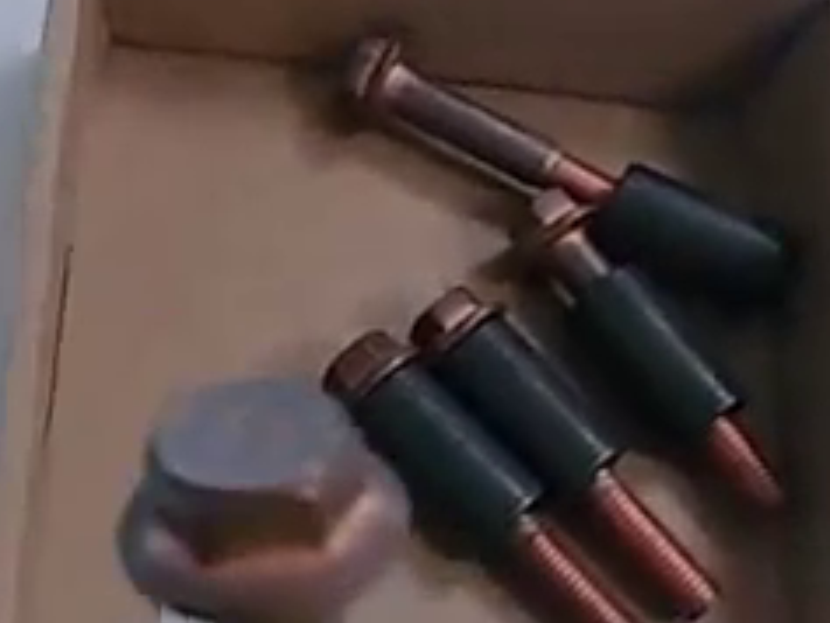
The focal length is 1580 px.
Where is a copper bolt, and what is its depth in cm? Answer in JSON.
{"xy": [383, 85], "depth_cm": 31.7}
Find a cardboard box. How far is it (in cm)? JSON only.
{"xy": [218, 232], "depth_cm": 30.7}
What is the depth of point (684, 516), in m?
0.297
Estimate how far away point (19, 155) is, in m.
0.310
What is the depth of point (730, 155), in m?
0.336
